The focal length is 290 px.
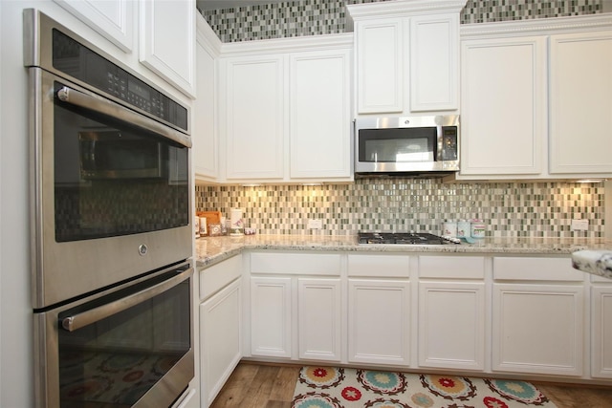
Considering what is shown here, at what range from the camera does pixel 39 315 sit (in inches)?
24.7

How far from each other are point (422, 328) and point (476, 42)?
6.50ft

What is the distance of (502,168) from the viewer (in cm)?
201

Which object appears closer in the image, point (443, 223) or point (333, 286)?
point (333, 286)

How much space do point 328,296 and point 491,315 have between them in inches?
40.4

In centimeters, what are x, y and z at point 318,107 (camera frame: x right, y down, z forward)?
(10, -72, 216)

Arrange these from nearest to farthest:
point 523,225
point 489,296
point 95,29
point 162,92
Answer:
point 95,29 < point 162,92 < point 489,296 < point 523,225

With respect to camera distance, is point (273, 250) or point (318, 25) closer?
point (273, 250)

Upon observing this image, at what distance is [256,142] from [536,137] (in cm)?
199

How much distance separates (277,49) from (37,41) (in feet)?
5.93

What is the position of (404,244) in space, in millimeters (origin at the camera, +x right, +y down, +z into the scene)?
(641, 260, 1866)

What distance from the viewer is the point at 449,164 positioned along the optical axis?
199cm

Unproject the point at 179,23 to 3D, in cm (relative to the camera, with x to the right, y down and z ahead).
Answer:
(-53, -76, 121)

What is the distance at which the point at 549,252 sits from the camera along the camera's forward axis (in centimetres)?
176

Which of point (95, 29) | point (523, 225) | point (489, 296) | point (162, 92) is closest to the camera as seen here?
point (95, 29)

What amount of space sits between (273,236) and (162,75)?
1599mm

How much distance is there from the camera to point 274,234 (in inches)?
98.7

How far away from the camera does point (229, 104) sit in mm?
2238

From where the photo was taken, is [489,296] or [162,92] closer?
[162,92]

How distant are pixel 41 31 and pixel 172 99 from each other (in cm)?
53

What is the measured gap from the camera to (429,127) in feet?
6.59

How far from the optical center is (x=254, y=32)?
2.59 m

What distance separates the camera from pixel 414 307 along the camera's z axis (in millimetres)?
1854
